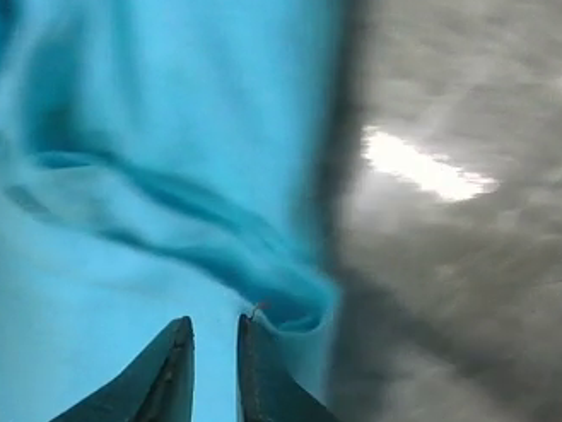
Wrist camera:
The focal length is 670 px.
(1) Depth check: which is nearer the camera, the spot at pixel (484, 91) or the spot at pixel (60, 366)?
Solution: spot at pixel (484, 91)
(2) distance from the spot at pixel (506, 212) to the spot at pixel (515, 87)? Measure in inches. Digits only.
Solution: 0.9
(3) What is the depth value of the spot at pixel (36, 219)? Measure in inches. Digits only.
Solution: 8.6
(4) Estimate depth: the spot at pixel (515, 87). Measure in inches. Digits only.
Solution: 5.0
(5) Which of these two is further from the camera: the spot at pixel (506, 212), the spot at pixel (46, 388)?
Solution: spot at pixel (46, 388)
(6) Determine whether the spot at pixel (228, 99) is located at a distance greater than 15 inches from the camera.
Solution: No
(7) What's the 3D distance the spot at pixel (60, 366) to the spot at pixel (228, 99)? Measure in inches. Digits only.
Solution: 5.4
